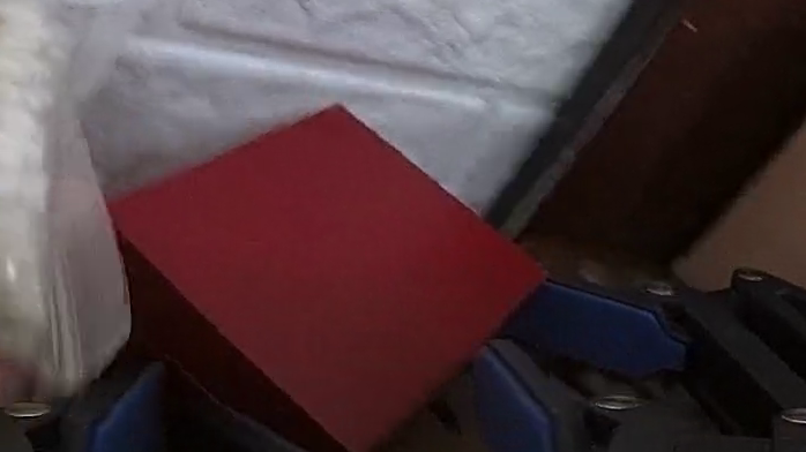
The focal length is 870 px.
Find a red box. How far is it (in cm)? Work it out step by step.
Location: (306, 275)
Edges: (176, 174), (442, 385)
Apparent size = √((442 - 176)² + (385 - 174)²) = 340 px
Real size ≈ 6.9 cm
Depth = focal length × real size / apparent size = 870 × 6.9 / 340 = 17.7 cm
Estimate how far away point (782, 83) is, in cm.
24.6
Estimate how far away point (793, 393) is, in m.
0.146
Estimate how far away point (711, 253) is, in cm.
27.1
